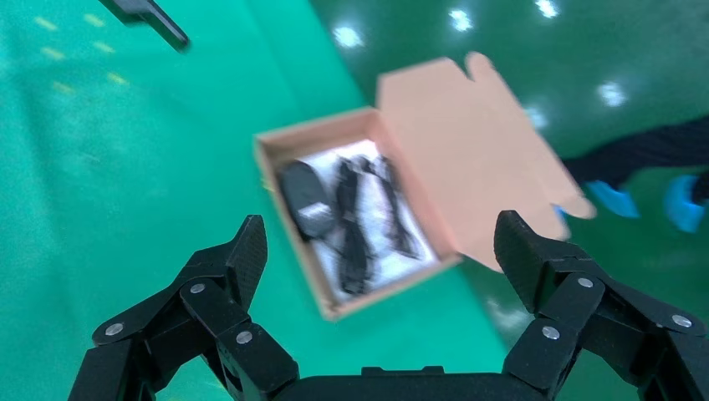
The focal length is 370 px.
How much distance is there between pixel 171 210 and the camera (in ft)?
1.47

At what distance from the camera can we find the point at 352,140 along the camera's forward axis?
0.56m

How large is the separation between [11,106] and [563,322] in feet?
2.04

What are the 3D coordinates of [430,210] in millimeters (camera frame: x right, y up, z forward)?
(99, -9, 496)

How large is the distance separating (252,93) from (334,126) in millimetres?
143

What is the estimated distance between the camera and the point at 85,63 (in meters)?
0.50

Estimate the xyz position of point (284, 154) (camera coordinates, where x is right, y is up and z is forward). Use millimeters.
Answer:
(-102, 71, 515)

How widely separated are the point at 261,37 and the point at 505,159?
442mm

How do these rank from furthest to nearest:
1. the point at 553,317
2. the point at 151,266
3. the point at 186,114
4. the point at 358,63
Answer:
the point at 358,63 → the point at 186,114 → the point at 151,266 → the point at 553,317

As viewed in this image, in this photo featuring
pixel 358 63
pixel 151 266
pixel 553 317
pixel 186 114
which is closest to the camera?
pixel 553 317

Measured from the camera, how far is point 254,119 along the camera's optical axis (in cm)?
53.6

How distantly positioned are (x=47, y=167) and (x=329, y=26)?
0.49 metres

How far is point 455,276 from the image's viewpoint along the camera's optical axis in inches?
20.07

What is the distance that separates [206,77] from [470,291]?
49.7 centimetres

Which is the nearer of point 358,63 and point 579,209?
point 579,209

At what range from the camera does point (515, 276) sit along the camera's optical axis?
0.13 m

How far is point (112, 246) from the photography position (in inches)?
16.26

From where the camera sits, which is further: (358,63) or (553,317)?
(358,63)

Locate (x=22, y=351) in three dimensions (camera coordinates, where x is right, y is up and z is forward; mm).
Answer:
(-325, -143, 352)

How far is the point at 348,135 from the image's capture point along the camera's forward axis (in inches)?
21.82

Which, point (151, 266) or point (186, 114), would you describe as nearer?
point (151, 266)

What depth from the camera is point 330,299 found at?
45.0 cm

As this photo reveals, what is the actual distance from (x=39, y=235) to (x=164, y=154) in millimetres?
160
